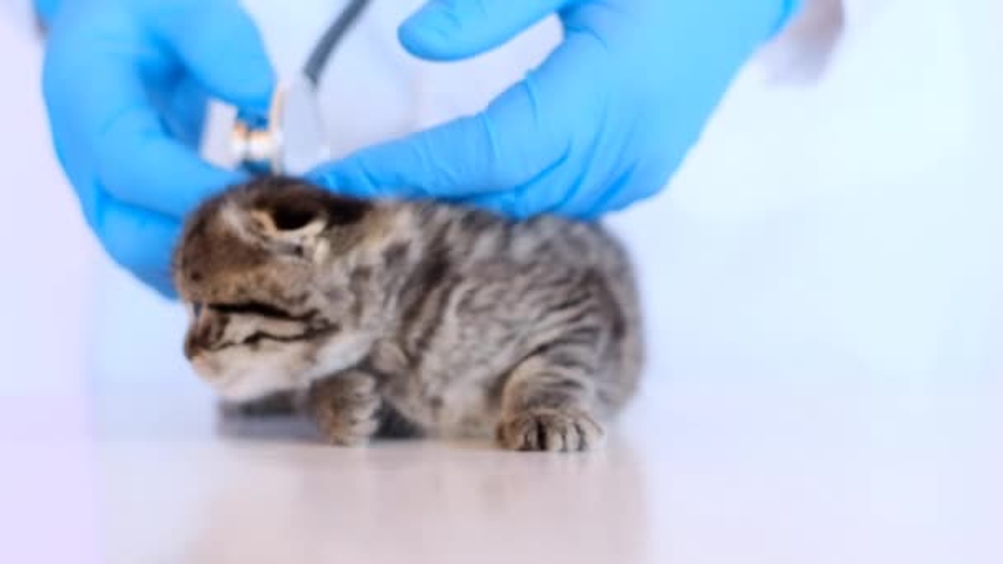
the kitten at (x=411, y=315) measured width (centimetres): 6.2
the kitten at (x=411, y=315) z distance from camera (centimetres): 52.5
